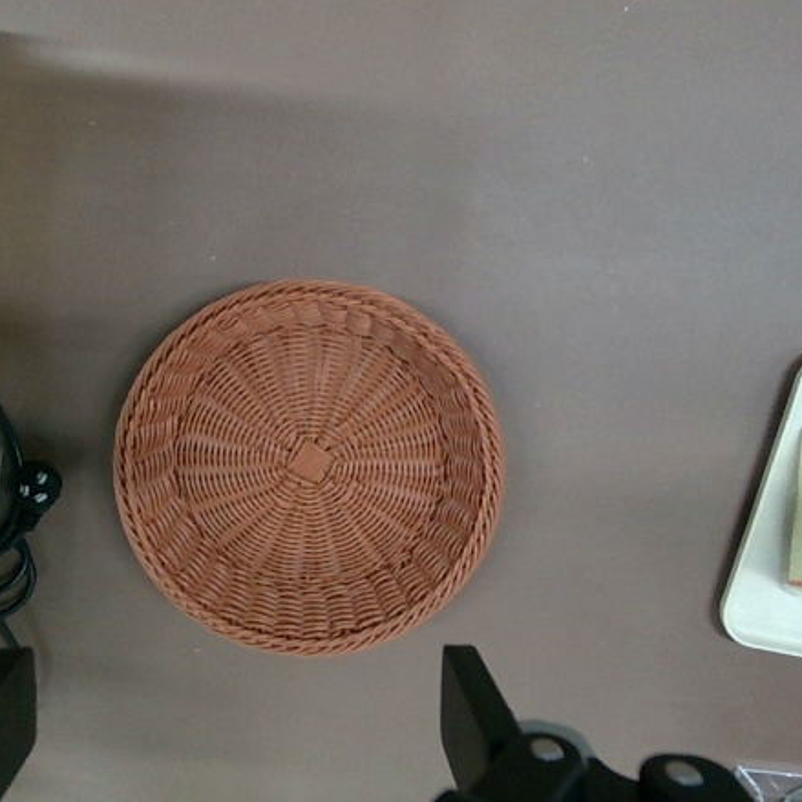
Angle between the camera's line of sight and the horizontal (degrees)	77
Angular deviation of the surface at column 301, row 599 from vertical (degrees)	51
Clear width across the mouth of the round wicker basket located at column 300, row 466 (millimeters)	271
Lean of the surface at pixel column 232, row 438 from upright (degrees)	88
